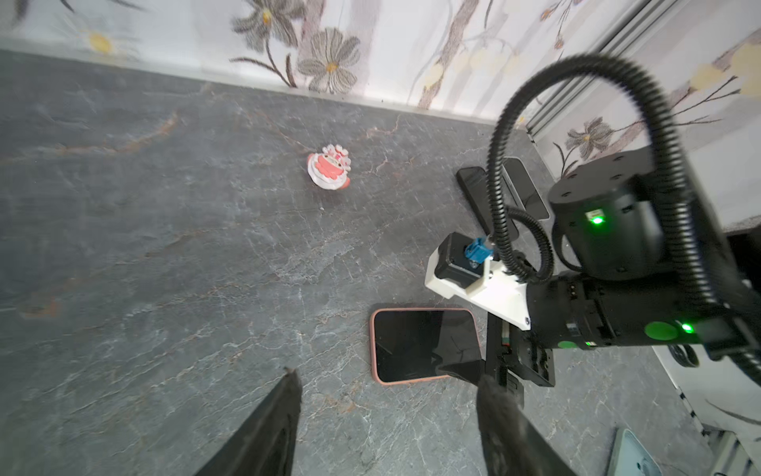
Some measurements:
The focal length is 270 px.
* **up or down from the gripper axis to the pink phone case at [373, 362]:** down
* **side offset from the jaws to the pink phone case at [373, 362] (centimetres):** left 1.4
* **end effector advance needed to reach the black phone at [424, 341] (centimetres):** 17.3
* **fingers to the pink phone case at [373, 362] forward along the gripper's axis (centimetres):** 13.9
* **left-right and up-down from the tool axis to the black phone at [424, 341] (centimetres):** right 4.6 / down 16.5
